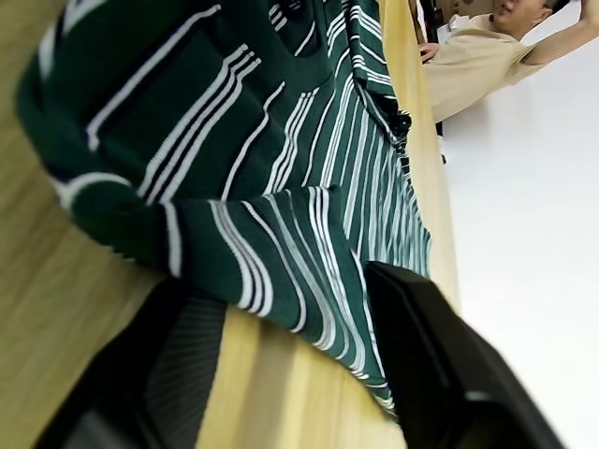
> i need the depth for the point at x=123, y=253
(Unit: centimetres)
It's 7.7 cm away.
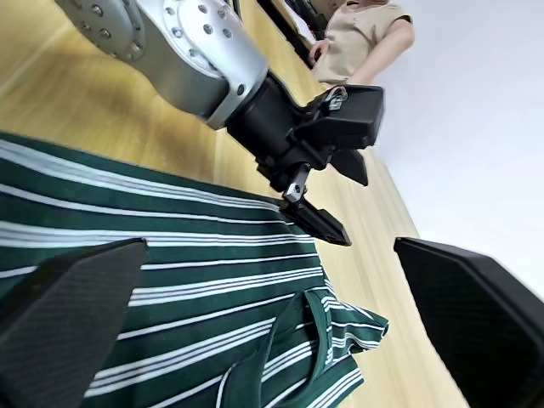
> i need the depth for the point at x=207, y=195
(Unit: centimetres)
It's 23.1 cm away.
